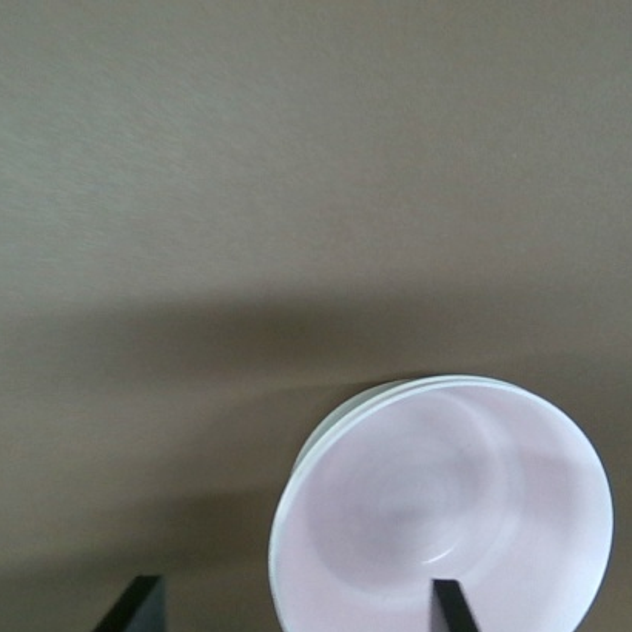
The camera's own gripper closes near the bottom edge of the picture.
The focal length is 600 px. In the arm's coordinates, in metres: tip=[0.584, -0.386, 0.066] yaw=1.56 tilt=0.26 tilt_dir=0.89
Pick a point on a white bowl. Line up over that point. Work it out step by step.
White bowl: pixel (447, 477)
Spot straight below the gripper: (281, 538)
Offset right in the picture: about 0.071 m
Offset up in the picture: about 0.001 m
Picture right, in the arm's axes = (cos(yaw), sin(yaw)) = (cos(1.56), sin(1.56)) = (0.011, 1.000)
Picture up, in the arm's axes = (-sin(yaw), cos(yaw)) = (-1.000, 0.011)
Move = offset right * picture right + offset up * picture up = 0.071 * (0.011, 1.000) + 0.001 * (-1.000, 0.011) = (0.000, 0.071) m
Target = tip + move = (0.584, -0.386) + (0.000, 0.071) = (0.584, -0.315) m
Distance to move = sqrt(0.000^2 + 0.071^2) = 0.071 m
Already lined up (within 0.02 m)? 0.071 >= 0.02, so no
